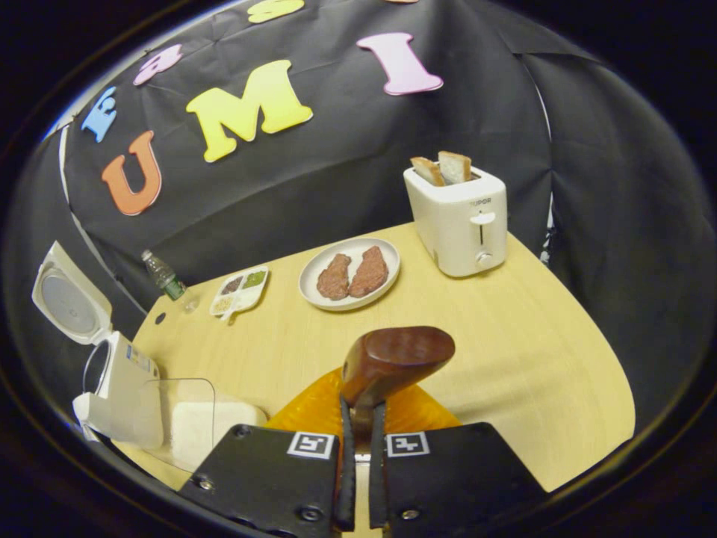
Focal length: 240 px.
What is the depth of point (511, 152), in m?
0.566
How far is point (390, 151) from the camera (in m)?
0.590
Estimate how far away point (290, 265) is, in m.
0.608
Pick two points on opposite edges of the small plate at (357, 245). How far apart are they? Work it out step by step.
Real size ≈ 21.0 cm
Edges: (301, 292), (399, 257)
Size in the image = √((399 − 301)² + (292 − 257)²) = 104 px
